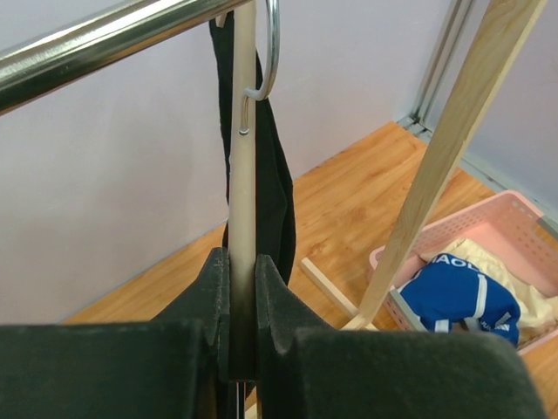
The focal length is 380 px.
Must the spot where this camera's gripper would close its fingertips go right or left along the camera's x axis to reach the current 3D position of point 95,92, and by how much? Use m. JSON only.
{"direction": "left", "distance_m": 0.185}

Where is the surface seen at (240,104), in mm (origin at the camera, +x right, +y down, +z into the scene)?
(-16, -42, 150)

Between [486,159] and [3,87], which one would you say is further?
[486,159]

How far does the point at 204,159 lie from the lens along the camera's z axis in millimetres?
565

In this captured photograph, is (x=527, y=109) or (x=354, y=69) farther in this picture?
(x=527, y=109)

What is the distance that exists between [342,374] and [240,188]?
0.112 meters

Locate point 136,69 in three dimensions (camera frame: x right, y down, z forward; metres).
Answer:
(-0.157, -0.154, 0.403)

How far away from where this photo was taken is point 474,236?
2.280 feet

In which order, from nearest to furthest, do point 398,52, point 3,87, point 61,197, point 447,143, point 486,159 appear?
point 3,87 → point 447,143 → point 61,197 → point 398,52 → point 486,159

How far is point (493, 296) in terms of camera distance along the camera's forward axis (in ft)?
1.714

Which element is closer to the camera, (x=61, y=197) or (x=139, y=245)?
(x=61, y=197)

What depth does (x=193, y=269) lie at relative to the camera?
0.653 m

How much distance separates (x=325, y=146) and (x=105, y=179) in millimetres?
439

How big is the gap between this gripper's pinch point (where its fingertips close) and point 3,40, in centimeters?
32.0

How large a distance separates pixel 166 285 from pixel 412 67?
2.097 feet

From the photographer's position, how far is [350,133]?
794 mm

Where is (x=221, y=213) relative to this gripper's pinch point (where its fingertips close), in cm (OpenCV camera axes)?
(-9.5, -1.3, 53.9)

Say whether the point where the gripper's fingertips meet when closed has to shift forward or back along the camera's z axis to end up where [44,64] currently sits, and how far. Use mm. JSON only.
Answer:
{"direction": "back", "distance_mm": 57}

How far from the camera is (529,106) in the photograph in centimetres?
72.1

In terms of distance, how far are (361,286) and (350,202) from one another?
0.175 meters

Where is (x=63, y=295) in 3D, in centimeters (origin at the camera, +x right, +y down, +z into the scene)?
(-33.6, 13.4, 55.8)

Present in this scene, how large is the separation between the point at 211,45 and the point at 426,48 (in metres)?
0.506

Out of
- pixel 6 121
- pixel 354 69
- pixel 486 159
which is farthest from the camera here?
pixel 486 159

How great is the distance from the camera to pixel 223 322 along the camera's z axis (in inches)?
3.26

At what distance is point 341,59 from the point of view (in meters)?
0.616

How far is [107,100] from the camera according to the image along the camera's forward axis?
15.89 inches

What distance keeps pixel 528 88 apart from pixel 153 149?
2.182ft
